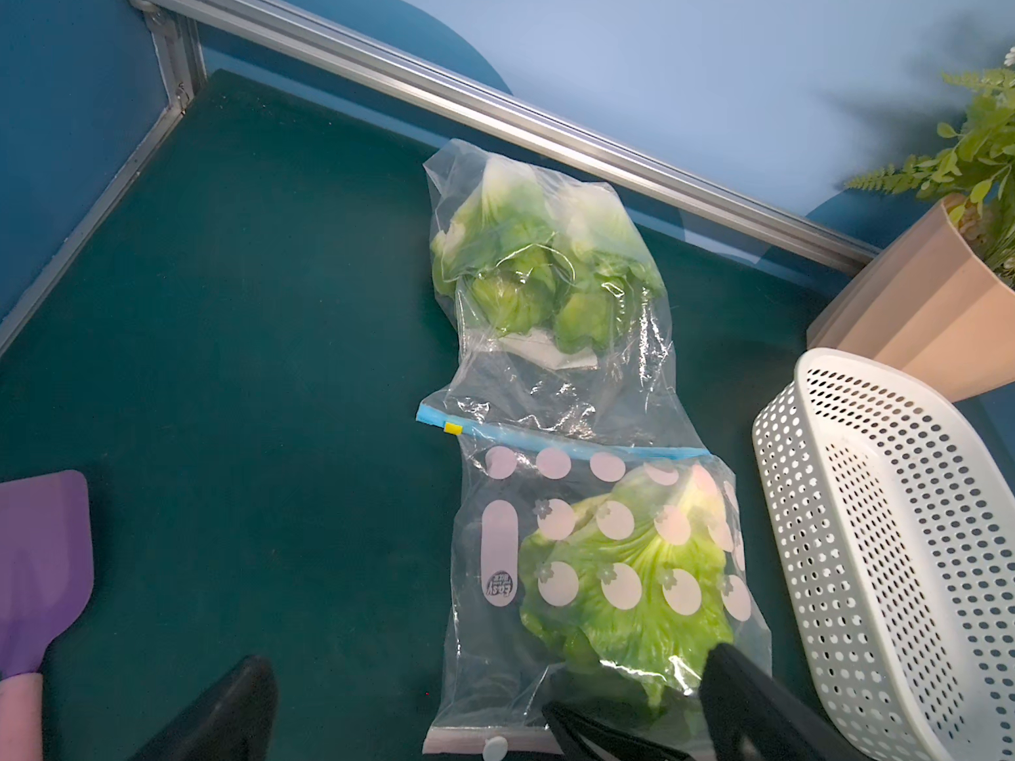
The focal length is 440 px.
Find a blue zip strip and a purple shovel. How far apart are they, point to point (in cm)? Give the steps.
Blue zip strip: at (502, 434), depth ≈ 33.5 cm
Purple shovel: at (4, 557), depth ≈ 24.1 cm
Difference in the image plane ≈ 28.4 cm
Depth difference = 33.5 - 24.1 = 9.4 cm
Straight-line distance = √(difference in the image plane² + depth difference²) = √(28.4² + 9.4²) = 29.9 cm
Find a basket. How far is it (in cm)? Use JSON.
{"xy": [953, 658], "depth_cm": 41.1}
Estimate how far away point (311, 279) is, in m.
0.386
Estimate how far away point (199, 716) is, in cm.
7.3
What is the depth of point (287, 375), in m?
0.340
